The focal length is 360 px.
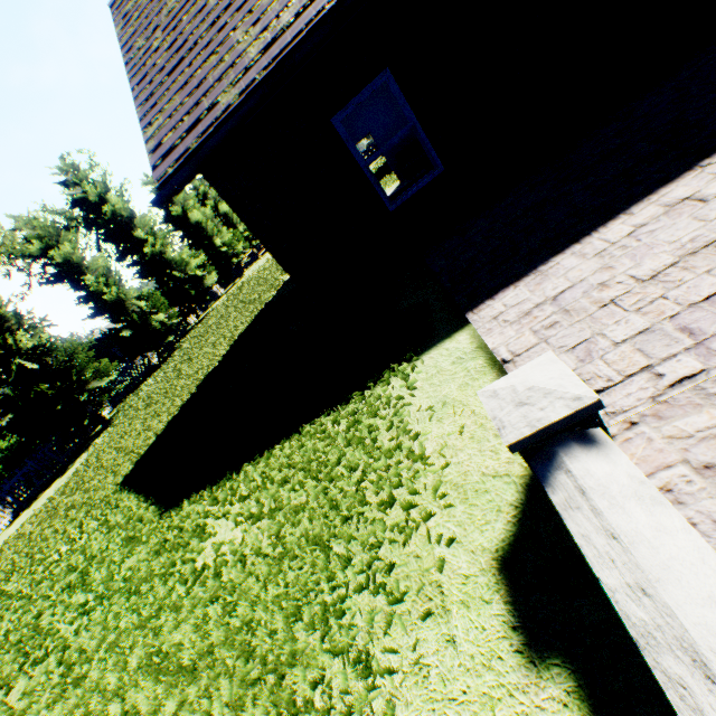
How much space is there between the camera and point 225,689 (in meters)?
2.30

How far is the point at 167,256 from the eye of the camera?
27453 mm

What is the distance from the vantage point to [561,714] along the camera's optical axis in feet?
4.88

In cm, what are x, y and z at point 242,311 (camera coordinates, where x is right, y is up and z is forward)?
(-505, 202, 1561)

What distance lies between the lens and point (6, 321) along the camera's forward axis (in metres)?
15.1

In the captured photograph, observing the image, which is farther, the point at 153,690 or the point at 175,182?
the point at 175,182

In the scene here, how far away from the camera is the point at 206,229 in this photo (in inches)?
1425

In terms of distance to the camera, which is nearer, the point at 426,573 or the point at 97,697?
the point at 426,573

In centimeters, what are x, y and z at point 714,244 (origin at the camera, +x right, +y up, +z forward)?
(236, 75, 237)

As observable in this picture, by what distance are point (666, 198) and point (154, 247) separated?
102ft

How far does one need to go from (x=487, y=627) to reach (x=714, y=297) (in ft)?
7.42

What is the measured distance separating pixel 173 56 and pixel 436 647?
8.85 m

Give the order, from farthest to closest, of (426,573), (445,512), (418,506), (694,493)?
(418,506)
(445,512)
(426,573)
(694,493)

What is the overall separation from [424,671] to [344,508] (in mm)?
1261

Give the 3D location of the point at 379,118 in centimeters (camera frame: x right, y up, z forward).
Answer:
(83, 917, 1368)

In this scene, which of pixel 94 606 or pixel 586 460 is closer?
pixel 586 460

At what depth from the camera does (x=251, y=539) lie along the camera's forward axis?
346cm

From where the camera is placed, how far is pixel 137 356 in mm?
23188

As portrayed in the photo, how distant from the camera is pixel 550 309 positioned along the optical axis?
294 centimetres

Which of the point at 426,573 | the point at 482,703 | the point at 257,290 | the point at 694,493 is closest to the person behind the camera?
the point at 694,493

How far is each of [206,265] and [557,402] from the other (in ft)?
102

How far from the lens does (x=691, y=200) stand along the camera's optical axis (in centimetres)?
281

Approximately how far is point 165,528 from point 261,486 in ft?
6.14
